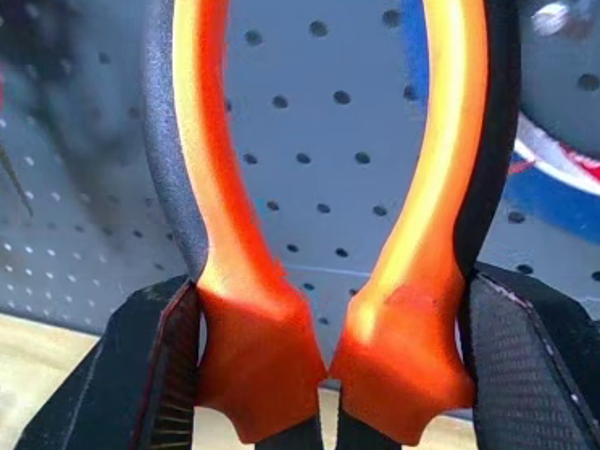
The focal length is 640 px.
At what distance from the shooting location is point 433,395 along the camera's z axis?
88 mm

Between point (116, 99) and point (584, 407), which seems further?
point (116, 99)

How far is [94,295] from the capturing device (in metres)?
0.441

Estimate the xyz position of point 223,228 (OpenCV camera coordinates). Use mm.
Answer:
(-11, 0, 89)

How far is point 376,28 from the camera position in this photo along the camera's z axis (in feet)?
0.688

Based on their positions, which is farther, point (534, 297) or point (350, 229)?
point (350, 229)

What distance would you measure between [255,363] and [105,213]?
287mm

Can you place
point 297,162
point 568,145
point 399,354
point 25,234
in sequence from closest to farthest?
point 399,354, point 568,145, point 297,162, point 25,234

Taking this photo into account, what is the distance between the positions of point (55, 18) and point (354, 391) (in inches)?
9.36

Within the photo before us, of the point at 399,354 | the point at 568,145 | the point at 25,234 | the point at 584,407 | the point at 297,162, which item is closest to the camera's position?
the point at 584,407

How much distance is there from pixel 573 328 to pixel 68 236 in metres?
0.364

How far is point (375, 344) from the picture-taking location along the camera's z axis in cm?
8.8

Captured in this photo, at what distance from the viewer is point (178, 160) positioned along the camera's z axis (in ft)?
0.296

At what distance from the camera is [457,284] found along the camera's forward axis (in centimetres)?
8.9

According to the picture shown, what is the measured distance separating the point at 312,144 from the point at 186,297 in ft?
0.575

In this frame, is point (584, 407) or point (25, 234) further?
point (25, 234)

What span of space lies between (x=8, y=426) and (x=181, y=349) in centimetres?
40.4

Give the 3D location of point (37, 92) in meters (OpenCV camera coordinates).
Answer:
(-0.128, -0.065, 0.307)

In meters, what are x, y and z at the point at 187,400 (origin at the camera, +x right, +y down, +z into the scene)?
(-0.015, 0.023, 0.083)

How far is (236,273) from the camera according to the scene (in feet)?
0.291

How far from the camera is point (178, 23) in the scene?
0.302 feet

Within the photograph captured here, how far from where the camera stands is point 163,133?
91mm

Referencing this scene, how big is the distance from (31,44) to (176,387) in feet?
0.838
